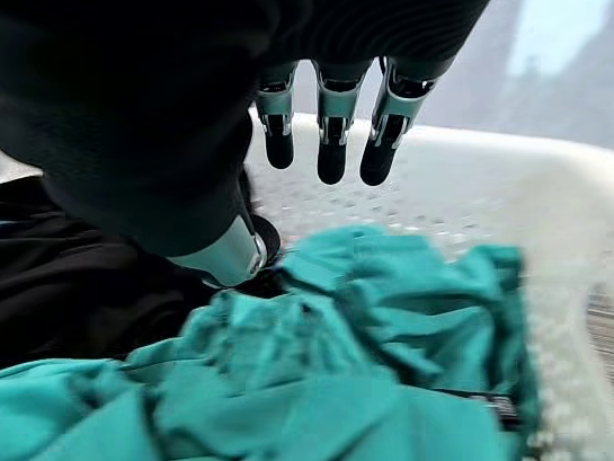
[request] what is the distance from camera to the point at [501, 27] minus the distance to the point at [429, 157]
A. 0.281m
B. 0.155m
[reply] B. 0.155m
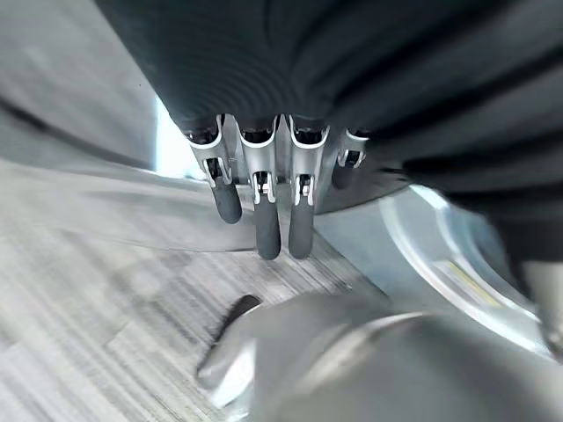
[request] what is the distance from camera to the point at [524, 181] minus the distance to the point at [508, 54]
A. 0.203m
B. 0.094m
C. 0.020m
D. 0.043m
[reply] C. 0.020m
